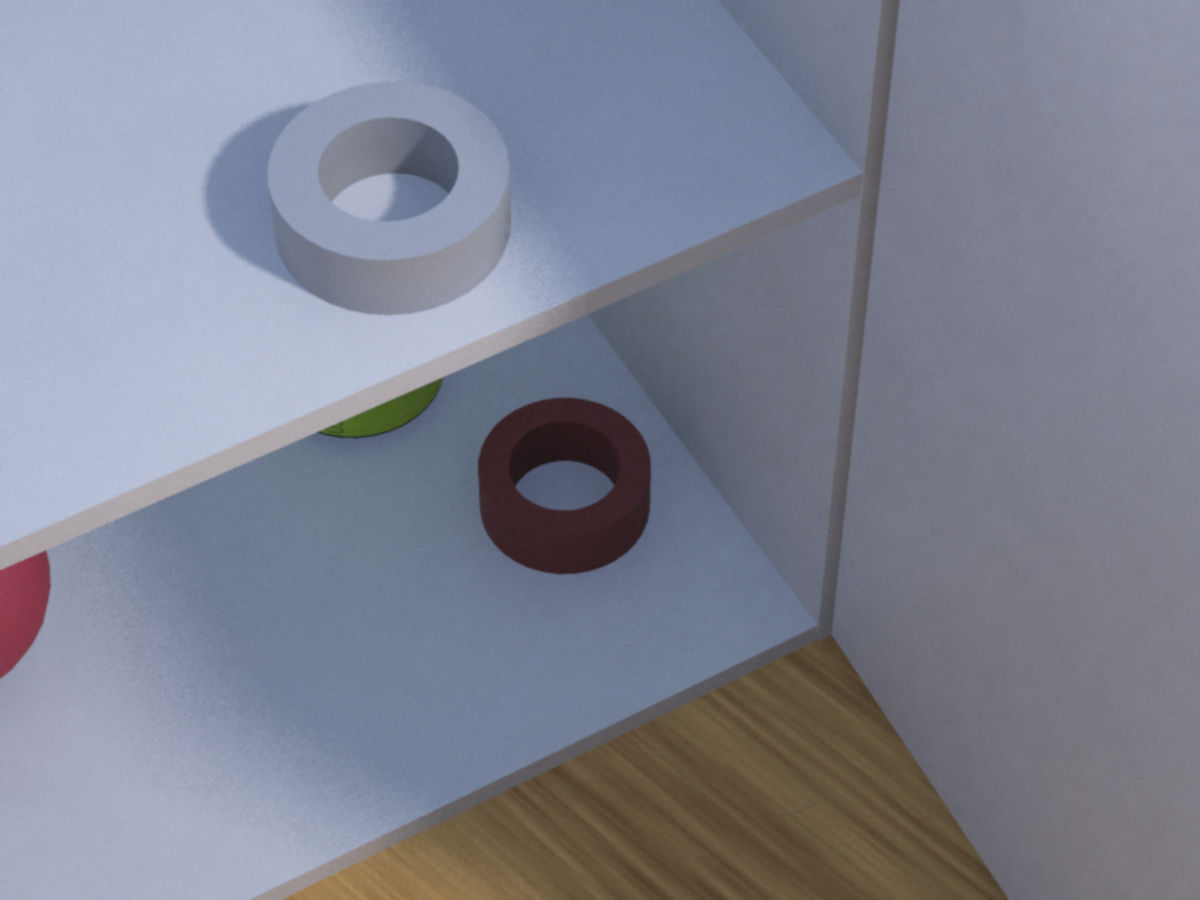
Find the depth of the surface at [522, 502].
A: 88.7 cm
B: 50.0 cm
A
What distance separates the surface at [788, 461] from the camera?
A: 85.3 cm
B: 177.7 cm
A
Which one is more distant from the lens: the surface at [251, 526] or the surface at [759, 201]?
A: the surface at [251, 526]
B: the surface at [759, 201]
A
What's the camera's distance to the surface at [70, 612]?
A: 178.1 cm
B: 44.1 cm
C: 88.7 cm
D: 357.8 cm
C
